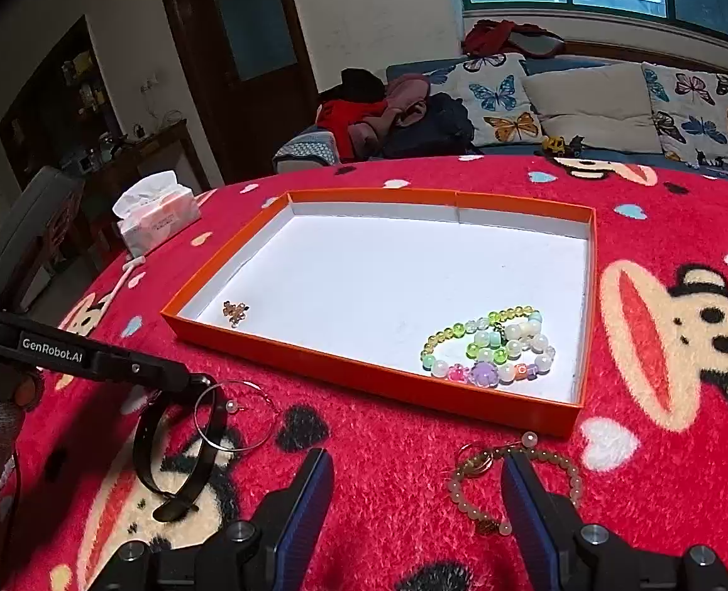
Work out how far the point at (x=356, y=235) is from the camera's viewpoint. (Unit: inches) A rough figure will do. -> approximately 14 inches
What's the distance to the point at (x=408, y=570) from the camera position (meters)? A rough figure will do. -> approximately 0.13 meters
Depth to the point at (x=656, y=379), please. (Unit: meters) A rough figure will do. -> approximately 0.17 meters
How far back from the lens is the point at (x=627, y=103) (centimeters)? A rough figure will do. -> approximately 126 centimeters
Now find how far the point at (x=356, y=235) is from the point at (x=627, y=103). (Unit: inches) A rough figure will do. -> approximately 65 inches
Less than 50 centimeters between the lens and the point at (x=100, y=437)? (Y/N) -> Y
